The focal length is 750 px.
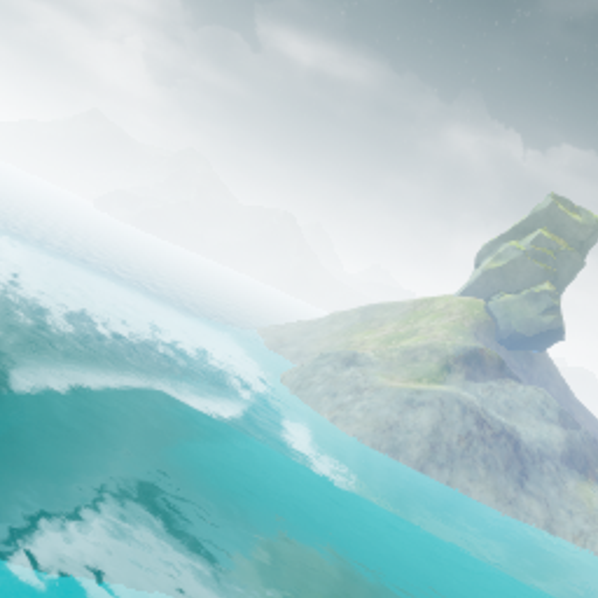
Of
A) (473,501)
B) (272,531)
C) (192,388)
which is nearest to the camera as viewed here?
(272,531)

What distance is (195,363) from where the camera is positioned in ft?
221

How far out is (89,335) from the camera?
7224 centimetres

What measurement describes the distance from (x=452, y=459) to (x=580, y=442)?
40.7ft

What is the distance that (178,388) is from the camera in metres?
56.2

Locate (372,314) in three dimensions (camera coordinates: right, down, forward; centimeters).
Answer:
(744, 126, 7594)

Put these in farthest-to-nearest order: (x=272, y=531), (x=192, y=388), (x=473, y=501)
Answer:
(x=192, y=388), (x=473, y=501), (x=272, y=531)

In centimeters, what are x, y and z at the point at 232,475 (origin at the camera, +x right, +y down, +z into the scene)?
(-340, 883, 3876)

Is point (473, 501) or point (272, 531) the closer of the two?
point (272, 531)

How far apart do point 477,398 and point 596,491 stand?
8.95 metres

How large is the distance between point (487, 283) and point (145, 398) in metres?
37.5

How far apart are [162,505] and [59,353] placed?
3078 centimetres

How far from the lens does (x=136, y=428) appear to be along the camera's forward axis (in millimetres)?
46614

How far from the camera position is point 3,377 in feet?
149

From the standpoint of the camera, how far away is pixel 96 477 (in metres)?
40.3

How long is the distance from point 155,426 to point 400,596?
62.8ft

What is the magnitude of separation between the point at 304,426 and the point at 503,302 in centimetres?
3227

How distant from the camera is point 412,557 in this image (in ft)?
118

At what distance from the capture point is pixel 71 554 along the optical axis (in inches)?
1189

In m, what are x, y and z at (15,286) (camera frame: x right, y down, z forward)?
(-28.39, -1.55, 74.81)

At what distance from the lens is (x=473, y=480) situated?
141 ft
